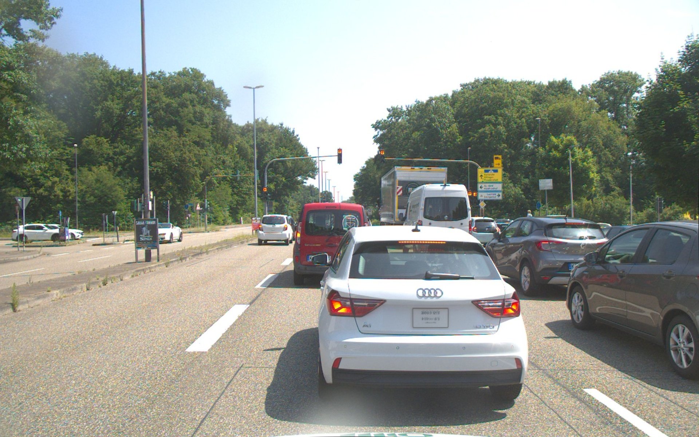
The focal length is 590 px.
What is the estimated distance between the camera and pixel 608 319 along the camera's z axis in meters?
7.64

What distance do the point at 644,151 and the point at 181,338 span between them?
22640 millimetres

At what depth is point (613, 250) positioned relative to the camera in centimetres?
767

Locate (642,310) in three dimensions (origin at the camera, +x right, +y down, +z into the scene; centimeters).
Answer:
(325, 103, 666)

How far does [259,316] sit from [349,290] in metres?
4.68

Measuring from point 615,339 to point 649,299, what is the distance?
1.20 meters

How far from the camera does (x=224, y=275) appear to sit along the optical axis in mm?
15099

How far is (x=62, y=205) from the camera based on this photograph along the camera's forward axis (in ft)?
241

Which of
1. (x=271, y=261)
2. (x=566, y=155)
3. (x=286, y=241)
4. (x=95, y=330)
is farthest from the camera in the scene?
(x=566, y=155)

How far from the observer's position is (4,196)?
6968 cm

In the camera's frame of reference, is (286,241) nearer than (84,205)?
Yes

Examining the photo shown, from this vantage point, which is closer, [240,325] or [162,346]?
[162,346]

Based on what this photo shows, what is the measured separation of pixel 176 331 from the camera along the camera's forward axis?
773 centimetres

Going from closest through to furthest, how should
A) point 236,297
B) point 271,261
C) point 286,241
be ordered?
point 236,297 → point 271,261 → point 286,241

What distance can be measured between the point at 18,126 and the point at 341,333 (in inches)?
1376

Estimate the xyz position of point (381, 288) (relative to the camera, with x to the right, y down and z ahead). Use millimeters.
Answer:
(199, 537, 4473)

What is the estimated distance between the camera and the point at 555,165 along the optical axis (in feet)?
157

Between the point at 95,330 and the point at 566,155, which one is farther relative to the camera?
the point at 566,155

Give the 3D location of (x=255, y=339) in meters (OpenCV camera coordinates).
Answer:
(-1.24, 1.48, 7.30)

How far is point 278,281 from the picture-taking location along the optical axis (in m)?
13.7

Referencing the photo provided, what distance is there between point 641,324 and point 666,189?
859 inches

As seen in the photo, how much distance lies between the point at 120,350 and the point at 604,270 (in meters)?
6.01

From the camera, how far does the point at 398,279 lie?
452 centimetres
